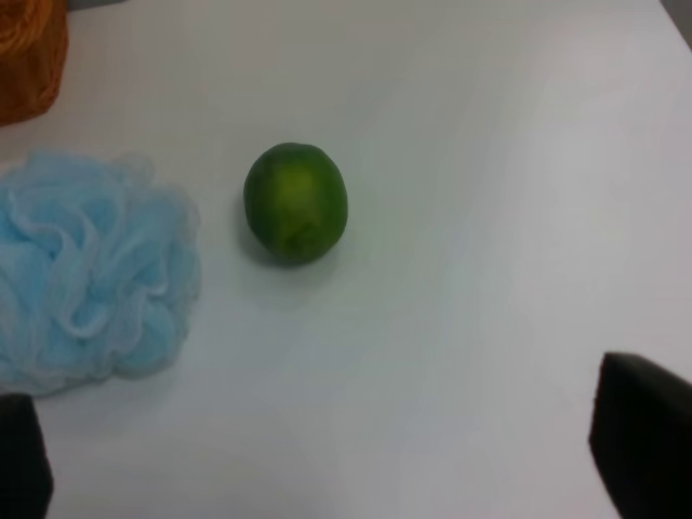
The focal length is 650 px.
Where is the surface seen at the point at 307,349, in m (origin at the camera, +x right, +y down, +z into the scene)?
(-0.021, 0.040, 0.307)

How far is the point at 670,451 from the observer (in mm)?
86

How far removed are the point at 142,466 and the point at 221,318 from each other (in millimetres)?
75

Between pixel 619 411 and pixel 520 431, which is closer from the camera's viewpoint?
pixel 619 411

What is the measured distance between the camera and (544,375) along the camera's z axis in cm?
11.2

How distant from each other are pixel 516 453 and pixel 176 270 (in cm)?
17.2

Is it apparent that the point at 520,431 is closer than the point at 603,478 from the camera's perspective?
No

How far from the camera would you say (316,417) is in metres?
0.29

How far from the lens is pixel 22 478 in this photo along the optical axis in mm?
91

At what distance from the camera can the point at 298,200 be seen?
11.79 inches

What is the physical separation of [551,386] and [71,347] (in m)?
0.22

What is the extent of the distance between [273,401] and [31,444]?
0.20 m

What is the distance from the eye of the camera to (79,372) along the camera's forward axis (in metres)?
0.28

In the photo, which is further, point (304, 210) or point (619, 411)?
point (304, 210)

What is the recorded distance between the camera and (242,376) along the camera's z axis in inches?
11.77

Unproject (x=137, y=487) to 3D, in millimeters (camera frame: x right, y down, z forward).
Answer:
(-87, 91, 270)

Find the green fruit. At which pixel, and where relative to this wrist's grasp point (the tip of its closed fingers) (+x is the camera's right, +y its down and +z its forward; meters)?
(296, 203), offset (-0.029, -0.057, 0.175)

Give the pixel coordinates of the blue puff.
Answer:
(93, 270)

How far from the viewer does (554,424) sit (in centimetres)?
10.7
